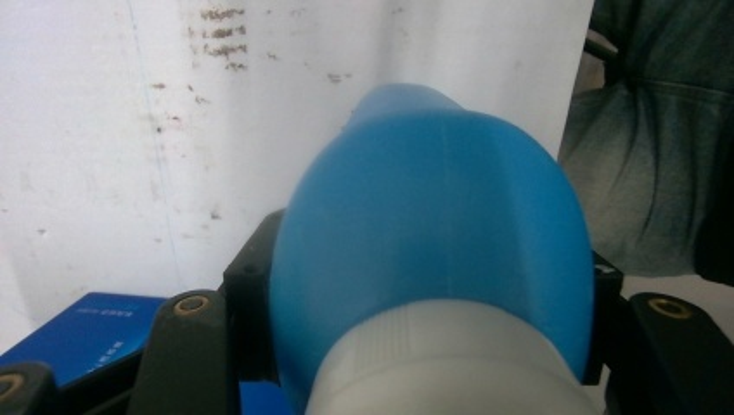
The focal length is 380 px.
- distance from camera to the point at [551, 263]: 68 mm
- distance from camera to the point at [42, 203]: 306 mm
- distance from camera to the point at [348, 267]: 68 mm
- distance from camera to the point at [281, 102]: 266 mm
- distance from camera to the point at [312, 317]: 69 mm
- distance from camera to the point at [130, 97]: 270 mm
